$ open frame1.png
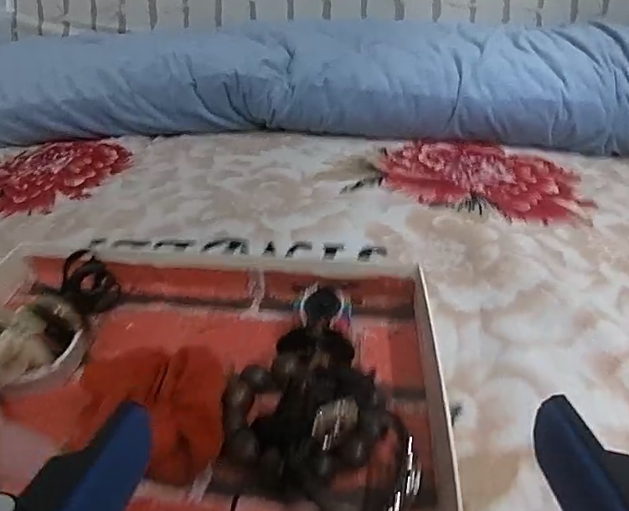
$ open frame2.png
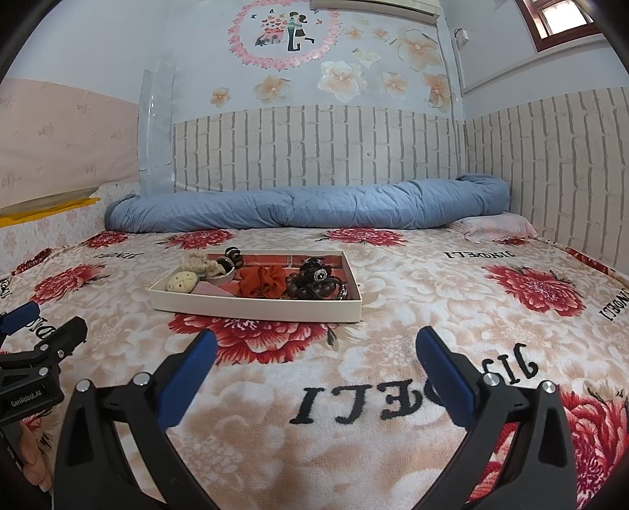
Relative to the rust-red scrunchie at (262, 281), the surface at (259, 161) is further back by 89 centimeters.
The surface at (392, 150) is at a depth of 123 centimeters.
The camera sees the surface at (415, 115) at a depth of 116 centimeters.
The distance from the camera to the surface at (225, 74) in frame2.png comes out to 108 centimeters.
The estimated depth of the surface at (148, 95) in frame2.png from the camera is 102 centimeters.
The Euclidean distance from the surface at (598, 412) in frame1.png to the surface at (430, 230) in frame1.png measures 24 centimeters.
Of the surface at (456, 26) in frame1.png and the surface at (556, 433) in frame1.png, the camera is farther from the surface at (456, 26) in frame1.png.
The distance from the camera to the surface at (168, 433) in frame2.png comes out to 14 centimeters.
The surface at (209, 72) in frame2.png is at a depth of 106 centimeters.
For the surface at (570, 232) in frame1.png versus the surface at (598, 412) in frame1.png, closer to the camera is the surface at (598, 412) in frame1.png.
